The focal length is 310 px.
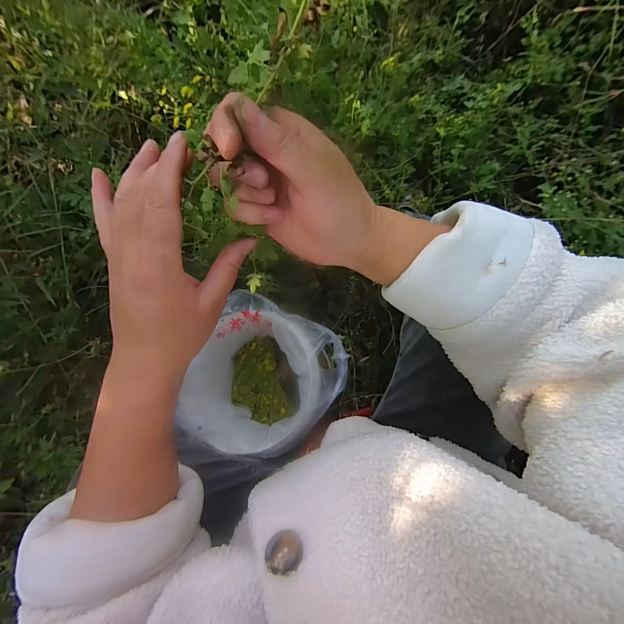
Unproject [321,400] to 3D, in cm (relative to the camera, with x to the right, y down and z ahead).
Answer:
(1.4, 14.1, 50.0)

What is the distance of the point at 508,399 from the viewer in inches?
9.31

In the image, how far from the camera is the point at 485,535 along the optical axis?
14.3 cm

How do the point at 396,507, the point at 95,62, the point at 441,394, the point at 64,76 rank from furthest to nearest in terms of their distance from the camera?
1. the point at 95,62
2. the point at 64,76
3. the point at 441,394
4. the point at 396,507

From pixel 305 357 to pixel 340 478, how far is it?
0.907 ft

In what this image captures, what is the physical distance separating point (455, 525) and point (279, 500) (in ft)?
0.418

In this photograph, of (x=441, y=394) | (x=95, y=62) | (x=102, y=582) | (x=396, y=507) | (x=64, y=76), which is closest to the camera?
(x=396, y=507)

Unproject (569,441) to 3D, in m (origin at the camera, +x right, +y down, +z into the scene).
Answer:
(0.139, 0.070, 0.169)

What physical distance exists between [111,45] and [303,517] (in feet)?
2.788

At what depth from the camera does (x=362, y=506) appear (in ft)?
0.673

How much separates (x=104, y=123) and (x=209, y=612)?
71.7cm

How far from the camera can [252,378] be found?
0.676 metres

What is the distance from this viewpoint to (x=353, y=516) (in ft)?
0.672

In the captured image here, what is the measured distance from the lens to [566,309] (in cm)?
20.7

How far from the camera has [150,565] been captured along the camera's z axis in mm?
237

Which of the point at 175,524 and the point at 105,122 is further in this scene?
the point at 105,122

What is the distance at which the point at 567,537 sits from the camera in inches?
4.93

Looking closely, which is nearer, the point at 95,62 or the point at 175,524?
the point at 175,524

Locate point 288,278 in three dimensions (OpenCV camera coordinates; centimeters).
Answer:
(-4.6, -6.5, 60.5)

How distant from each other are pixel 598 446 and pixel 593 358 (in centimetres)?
5.1

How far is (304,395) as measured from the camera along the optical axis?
0.492 metres

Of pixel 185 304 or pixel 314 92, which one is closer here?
pixel 185 304

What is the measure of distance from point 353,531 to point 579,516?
0.120 m
